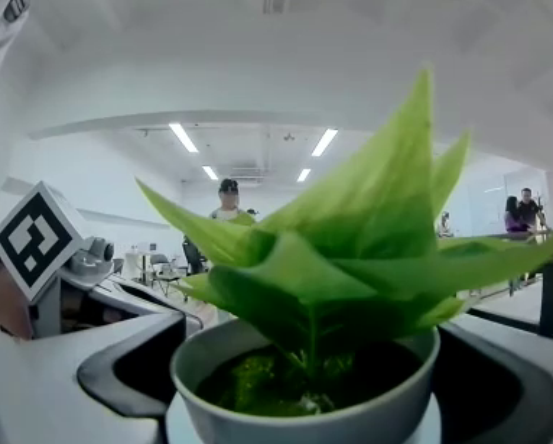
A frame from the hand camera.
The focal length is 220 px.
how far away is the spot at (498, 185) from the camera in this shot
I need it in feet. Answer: 11.6 feet
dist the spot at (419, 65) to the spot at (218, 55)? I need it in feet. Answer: 7.4 feet
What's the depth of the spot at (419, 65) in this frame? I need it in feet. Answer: 6.2 feet
